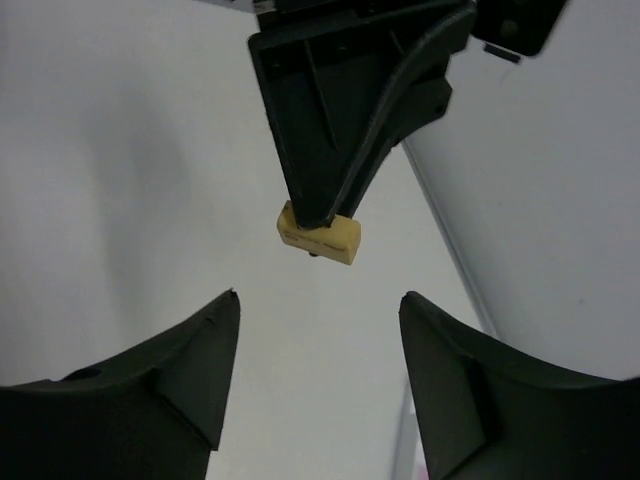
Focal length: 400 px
| lens-to-surface at (235, 334) distance | 0.146 metres |
| nearest to cam (the surface at (416, 112)|the surface at (369, 421)) | the surface at (416, 112) |
| the surface at (574, 339)/the surface at (210, 287) farther from lens | the surface at (574, 339) |
| the surface at (302, 447) distance to camera | 0.446 metres |
| the surface at (17, 44) distance from lens | 0.484 metres |
| distance the surface at (416, 112) to the surface at (369, 421) | 0.418 metres |
